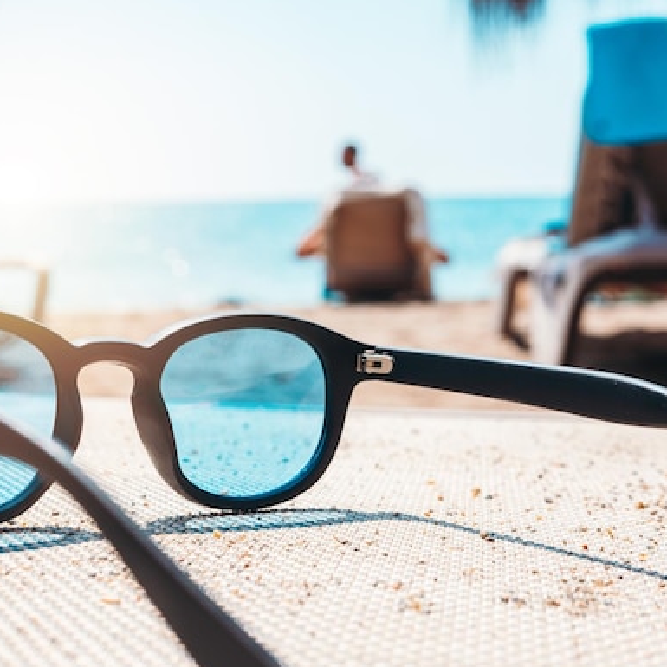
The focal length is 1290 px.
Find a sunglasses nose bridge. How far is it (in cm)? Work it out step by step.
Position in the image: (111, 354)
Edge pixels: (78, 350), (144, 357)
Apparent span = √((144 − 78)² + (357 − 350)²) = 66 px
Physical span ≈ 1.6 cm
Depth = focal length × physical span / apparent span = 1290 × 1.6 / 66 = 31.3 cm
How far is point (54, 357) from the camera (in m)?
0.313
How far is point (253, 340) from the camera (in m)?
0.324
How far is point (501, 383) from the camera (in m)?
0.315
